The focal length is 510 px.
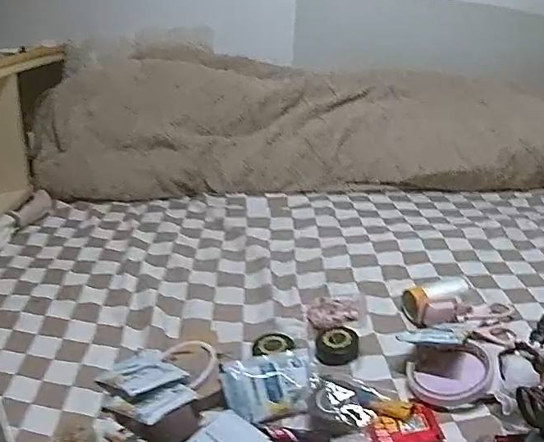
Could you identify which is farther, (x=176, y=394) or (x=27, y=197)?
(x=27, y=197)

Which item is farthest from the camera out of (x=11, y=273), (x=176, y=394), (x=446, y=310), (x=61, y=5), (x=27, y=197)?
(x=61, y=5)

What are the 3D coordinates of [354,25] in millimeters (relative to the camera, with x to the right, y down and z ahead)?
(179, -494, 1193)

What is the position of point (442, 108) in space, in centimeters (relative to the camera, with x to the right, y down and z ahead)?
(35.3, -25.1, 102.9)

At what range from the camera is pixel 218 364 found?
1.665 feet

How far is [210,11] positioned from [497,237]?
2.869 feet

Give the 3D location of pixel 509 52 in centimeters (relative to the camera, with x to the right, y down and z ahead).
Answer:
(59.4, -47.5, 118.8)

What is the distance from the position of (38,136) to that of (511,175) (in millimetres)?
1002

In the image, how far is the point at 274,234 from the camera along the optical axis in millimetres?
827

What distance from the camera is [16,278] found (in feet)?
2.301

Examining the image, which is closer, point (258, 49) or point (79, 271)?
point (79, 271)

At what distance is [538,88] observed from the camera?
3.428ft

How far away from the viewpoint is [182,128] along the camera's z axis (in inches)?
38.70

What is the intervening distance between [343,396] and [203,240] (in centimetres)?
43.4

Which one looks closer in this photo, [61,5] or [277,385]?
[277,385]

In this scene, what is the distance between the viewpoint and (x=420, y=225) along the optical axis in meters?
0.830

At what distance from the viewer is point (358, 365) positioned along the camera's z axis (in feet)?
1.704

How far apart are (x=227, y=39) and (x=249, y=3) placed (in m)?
0.104

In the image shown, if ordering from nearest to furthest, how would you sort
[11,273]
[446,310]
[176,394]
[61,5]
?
[176,394] → [446,310] → [11,273] → [61,5]

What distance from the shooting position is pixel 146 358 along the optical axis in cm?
54.1

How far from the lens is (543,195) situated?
956 mm

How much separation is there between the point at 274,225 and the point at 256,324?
0.280 metres

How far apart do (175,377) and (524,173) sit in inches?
32.14
